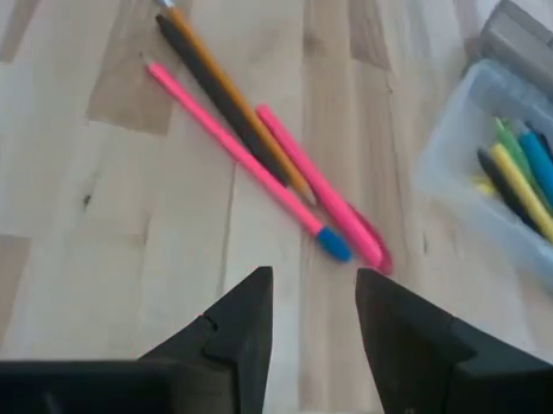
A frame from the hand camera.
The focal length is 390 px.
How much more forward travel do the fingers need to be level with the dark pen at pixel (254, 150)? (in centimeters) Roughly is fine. 15 centimeters
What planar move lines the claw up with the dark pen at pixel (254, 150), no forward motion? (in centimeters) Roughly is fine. Left: 3 centimeters, up: 1 centimeter
